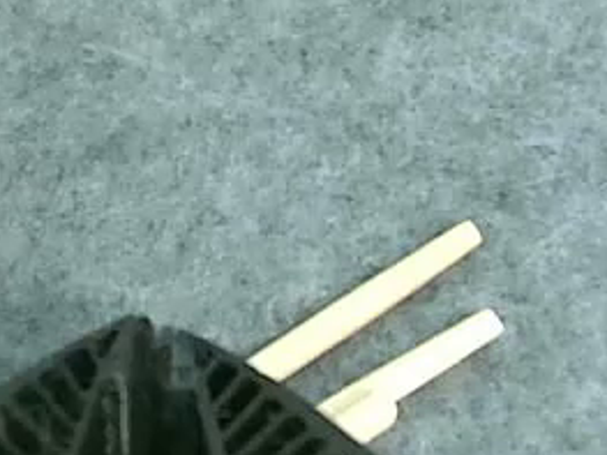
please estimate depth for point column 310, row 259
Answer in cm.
17.5 cm

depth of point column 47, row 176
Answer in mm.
183 mm

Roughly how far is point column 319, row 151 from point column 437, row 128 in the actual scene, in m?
0.021 m

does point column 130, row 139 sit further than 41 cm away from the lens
no

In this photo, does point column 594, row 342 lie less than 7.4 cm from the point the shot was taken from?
no

